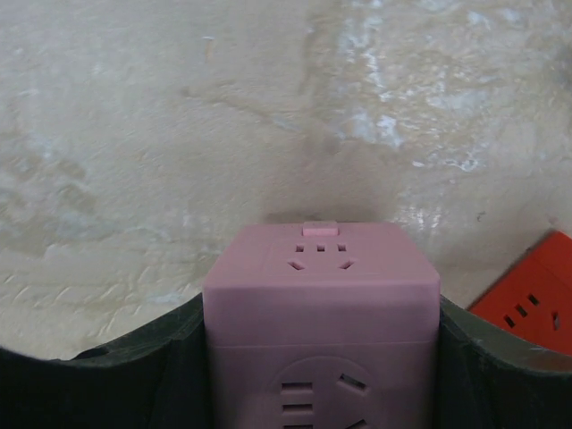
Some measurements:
distance from camera to the surface at (x=507, y=381)? [mm] Roughly is fine. Reply in plain English. Estimated at 60 millimetres.
Out of the surface at (x=79, y=228) and the surface at (x=422, y=55), which one is the farther away? Reply in plain English. The farther one is the surface at (x=79, y=228).
Guess how far the surface at (x=6, y=127) is from the lens. [mm] Roughly is fine. Reply in plain English. About 151 millimetres from the camera.
Depth check: which is nearer the camera, the surface at (x=131, y=81) or the surface at (x=296, y=362)? Reply in plain English. Closer: the surface at (x=296, y=362)
Depth to the surface at (x=366, y=256), please. [mm] Roughly is fine. Reply in plain English. It's about 105 millimetres away.
Between the surface at (x=6, y=127) and the surface at (x=422, y=55), what's the distance? [mm] Roughly is fine. Reply in plain English. It comes to 152 millimetres.
